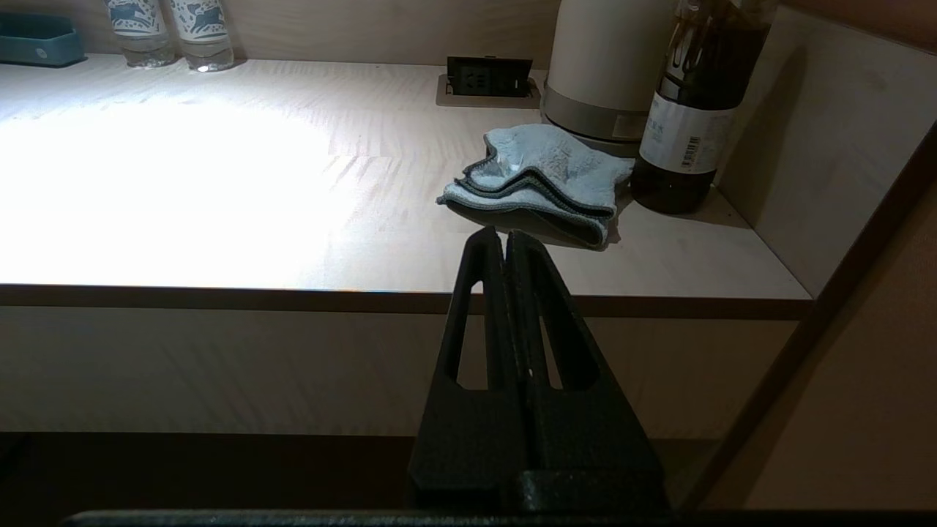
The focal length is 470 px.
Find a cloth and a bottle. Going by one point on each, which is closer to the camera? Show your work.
Cloth: pixel (542, 174), depth: about 35.7 cm
Bottle: pixel (720, 31), depth: about 31.3 cm
Compare the depths: 31.3 < 35.7
Answer: bottle
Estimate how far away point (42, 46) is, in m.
0.625
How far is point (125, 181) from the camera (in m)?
0.409
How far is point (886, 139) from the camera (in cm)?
27.2
